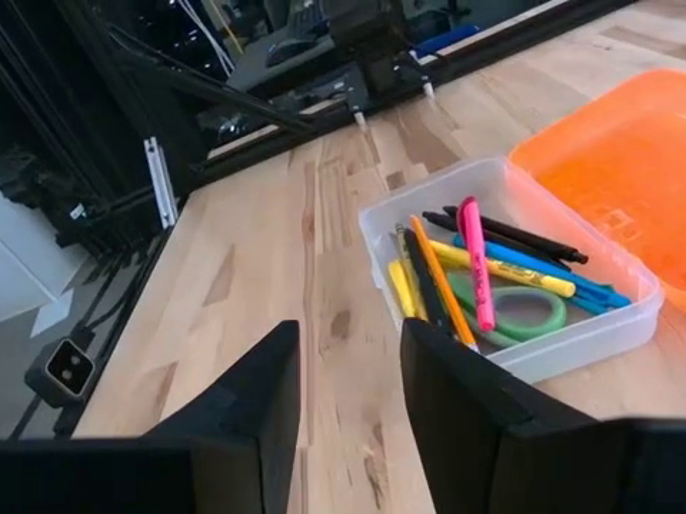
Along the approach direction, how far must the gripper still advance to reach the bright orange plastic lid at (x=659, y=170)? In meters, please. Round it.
0.24 m.

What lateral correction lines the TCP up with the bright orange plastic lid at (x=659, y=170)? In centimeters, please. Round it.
25 cm right.

